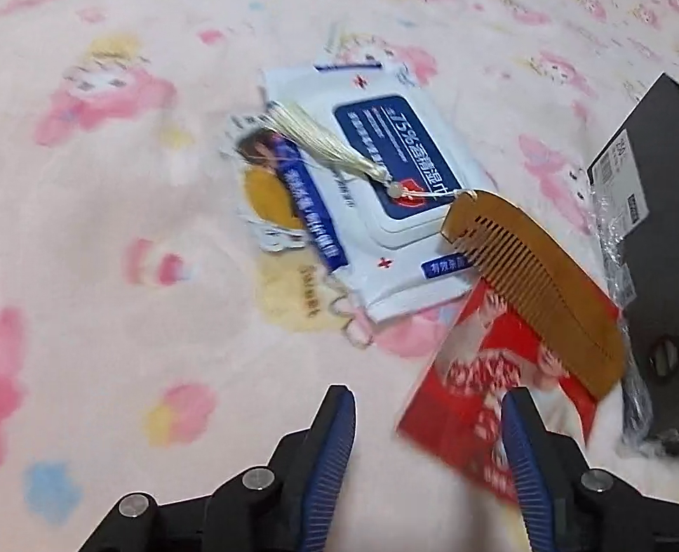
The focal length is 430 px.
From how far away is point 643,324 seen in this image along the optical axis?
0.616 ft

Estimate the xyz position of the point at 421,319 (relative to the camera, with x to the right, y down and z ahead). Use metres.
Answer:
(0.034, 0.018, 0.178)

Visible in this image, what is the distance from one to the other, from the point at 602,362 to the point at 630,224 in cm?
10.4

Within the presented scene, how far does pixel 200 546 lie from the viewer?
68mm

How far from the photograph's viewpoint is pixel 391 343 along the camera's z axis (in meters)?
0.170

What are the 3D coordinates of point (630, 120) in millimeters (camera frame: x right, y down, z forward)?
(213, -122, 257)

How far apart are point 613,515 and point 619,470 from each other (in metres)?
0.134

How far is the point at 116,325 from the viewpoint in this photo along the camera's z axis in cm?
14.5

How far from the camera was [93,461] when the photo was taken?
117 millimetres

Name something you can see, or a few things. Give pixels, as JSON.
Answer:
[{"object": "glossy red packet", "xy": [492, 392]}]

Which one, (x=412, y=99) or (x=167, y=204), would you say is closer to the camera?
(x=167, y=204)

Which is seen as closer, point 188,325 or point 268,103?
point 188,325

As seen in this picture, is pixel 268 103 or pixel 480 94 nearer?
pixel 268 103

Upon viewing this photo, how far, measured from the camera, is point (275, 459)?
0.089m

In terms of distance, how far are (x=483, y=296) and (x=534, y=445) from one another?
0.331ft

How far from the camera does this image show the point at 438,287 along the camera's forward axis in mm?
184

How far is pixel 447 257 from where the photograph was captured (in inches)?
7.40

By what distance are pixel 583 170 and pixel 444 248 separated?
0.171 meters
